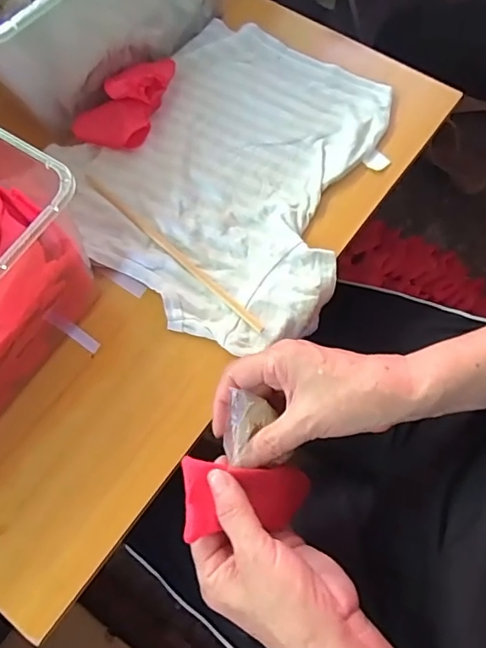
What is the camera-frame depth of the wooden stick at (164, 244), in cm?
44.8
